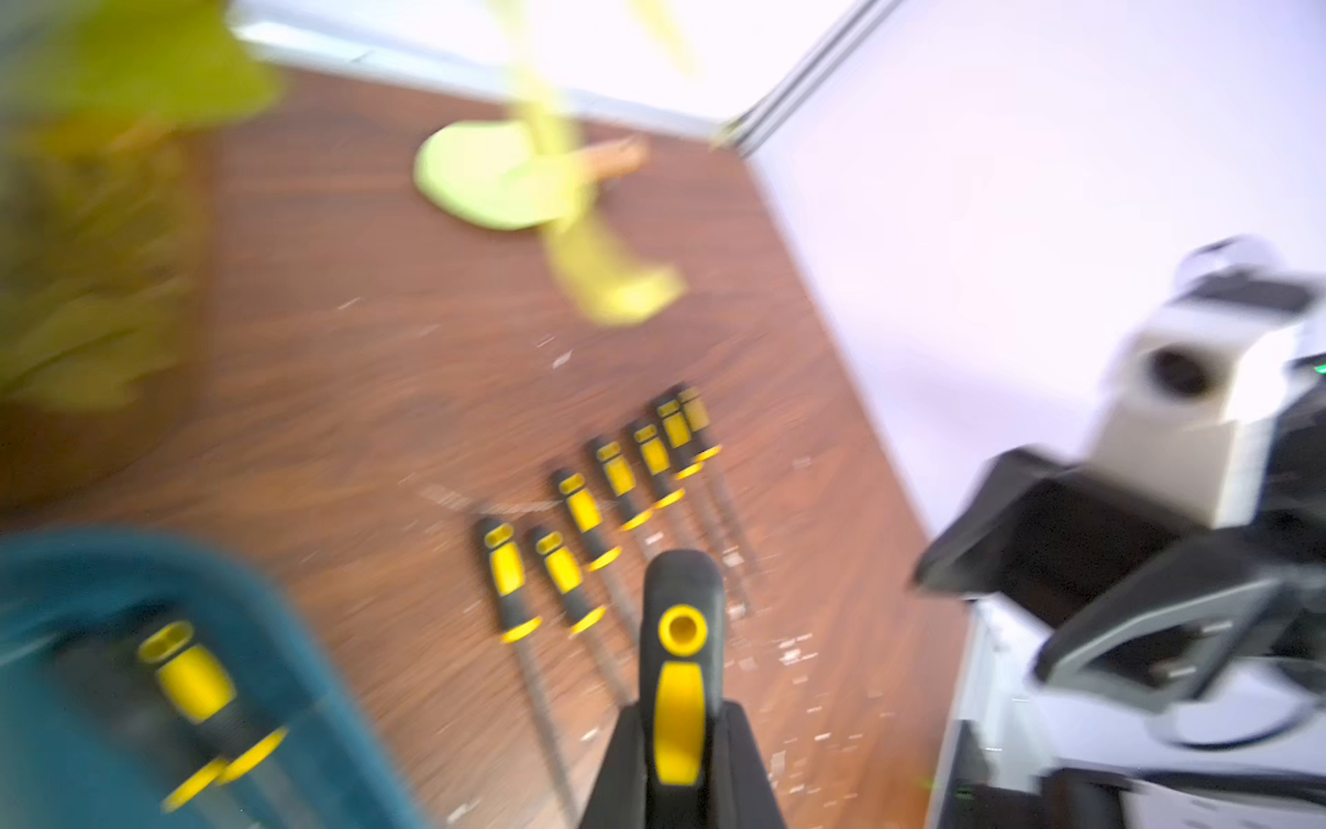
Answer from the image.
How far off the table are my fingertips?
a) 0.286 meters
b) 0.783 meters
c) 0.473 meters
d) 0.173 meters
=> d) 0.173 meters
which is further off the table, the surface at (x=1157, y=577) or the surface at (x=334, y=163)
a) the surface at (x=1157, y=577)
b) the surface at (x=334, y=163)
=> a) the surface at (x=1157, y=577)
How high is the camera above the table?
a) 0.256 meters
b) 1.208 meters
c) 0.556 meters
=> a) 0.256 meters
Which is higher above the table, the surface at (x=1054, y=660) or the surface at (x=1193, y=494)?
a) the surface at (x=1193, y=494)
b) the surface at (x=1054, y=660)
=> a) the surface at (x=1193, y=494)
